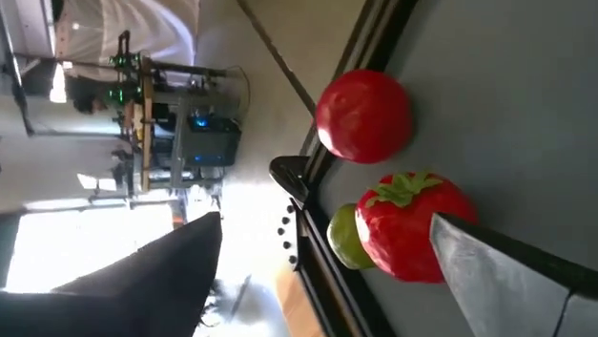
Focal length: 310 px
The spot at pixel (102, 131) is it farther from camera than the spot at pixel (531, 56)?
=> Yes.
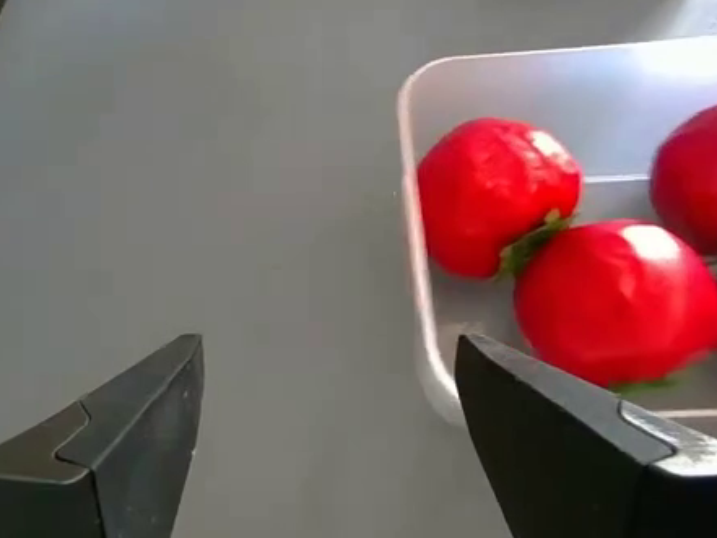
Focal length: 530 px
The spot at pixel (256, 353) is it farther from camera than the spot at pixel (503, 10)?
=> No.
